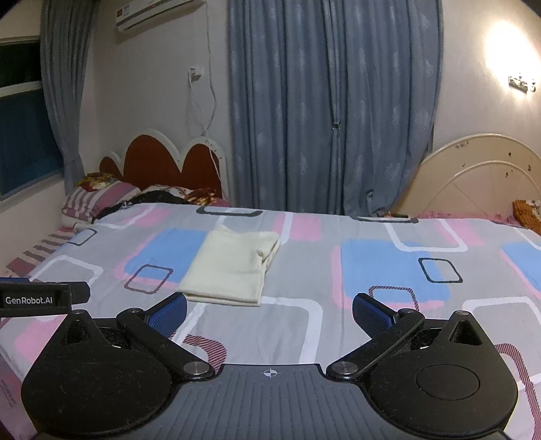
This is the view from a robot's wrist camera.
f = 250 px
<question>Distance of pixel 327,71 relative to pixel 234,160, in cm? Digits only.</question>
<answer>88.1</answer>
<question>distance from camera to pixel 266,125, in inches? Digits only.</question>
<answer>59.8</answer>
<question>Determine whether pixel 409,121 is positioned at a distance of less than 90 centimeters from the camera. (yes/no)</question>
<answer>No</answer>
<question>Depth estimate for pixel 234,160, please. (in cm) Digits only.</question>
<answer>169.2</answer>
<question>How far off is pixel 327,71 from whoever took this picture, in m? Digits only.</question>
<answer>1.314</answer>
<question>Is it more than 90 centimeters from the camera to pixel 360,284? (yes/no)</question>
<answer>No</answer>
